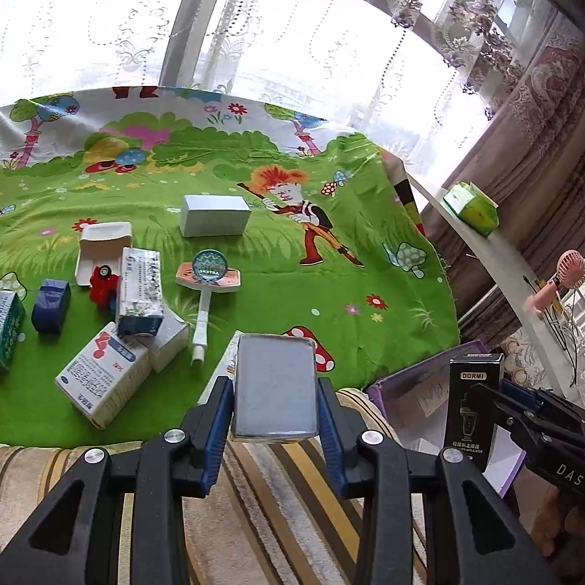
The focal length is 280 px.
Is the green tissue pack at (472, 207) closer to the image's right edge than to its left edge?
yes
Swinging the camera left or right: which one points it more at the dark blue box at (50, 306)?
left
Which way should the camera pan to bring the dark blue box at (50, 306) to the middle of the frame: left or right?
left
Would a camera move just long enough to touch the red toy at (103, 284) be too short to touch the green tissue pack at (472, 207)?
yes
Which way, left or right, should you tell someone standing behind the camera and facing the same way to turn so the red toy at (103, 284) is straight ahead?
left
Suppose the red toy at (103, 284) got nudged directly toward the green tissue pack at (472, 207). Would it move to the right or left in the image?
right
